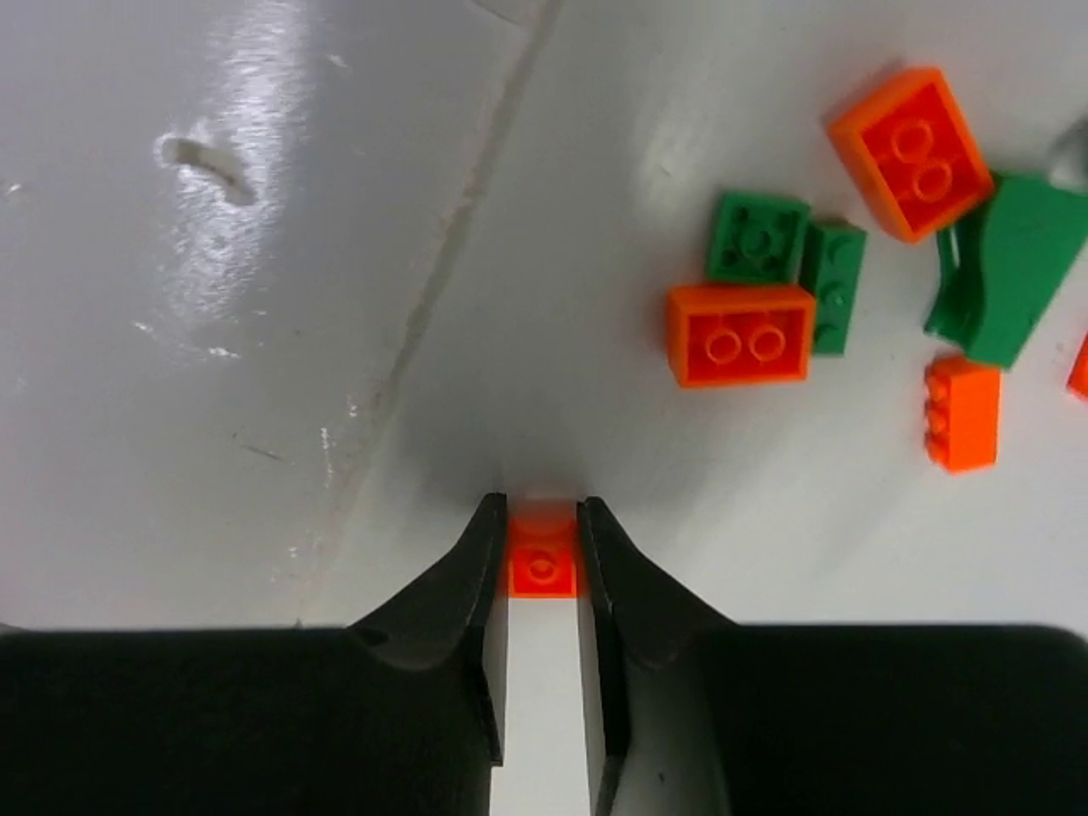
[request] Going straight to the orange brick seen at (964, 390) from the green brick seen at (757, 238), does the wrist move toward the image's right or left side?
[reply] right
[request] To switch this shot from landscape to portrait, suppose you rotate it a quarter turn to the right, clockwise. Would the green brick seen at (757, 238) then sit below or above the orange brick seen at (964, 390)?
[reply] above
[request] In a Cartesian frame with y pointing up over the image, would subtracting the y of the orange brick seen at (964, 390) from the y of the green brick seen at (757, 238) give a positive or negative number?
[reply] positive
